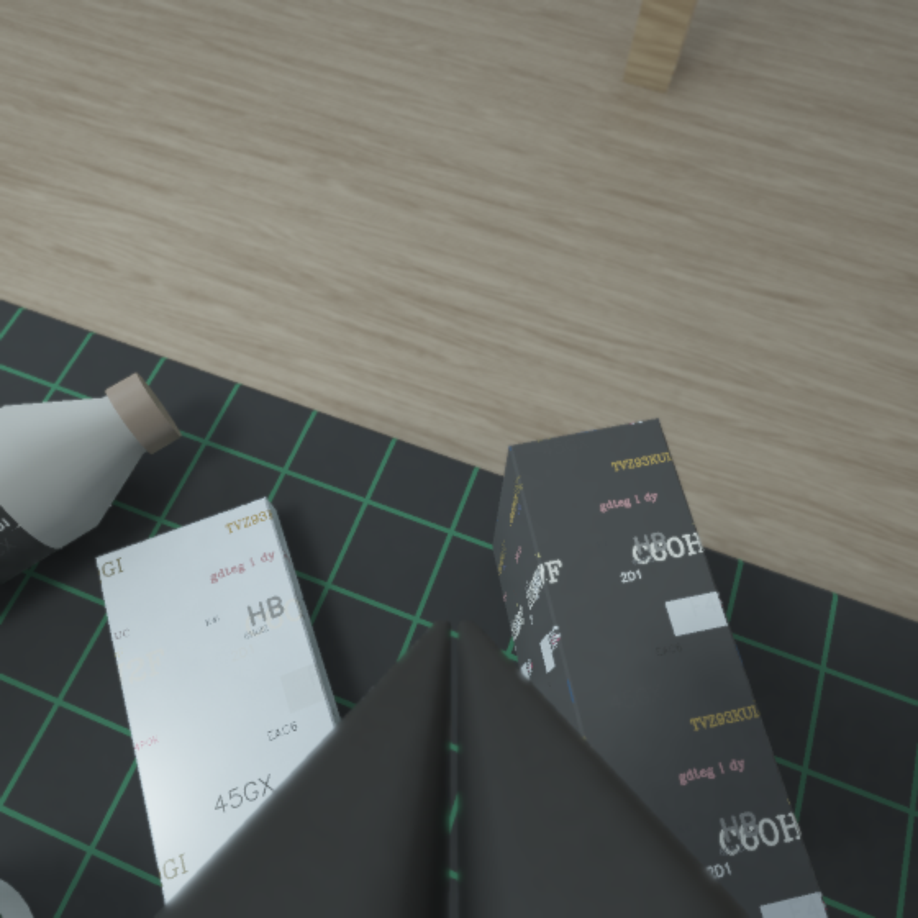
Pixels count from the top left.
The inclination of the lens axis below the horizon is 68°.
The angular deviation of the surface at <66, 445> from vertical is 56°.
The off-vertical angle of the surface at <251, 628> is 90°.
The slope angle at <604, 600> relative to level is 0°.
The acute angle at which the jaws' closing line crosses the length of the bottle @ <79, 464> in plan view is 36°.
